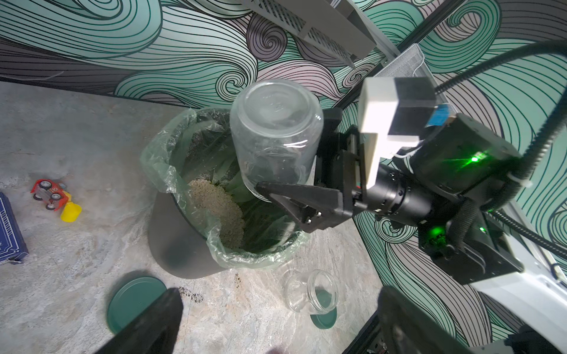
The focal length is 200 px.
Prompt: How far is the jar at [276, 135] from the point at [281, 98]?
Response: About 3.9 cm.

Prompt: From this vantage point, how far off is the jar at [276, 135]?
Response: About 15.7 cm.

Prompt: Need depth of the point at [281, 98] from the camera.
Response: About 17.5 cm.

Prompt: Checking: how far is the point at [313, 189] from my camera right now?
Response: About 18.3 cm.

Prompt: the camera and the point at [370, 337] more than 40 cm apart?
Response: Yes.

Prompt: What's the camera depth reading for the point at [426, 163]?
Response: About 20.0 cm.

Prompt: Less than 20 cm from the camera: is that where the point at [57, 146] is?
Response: No.

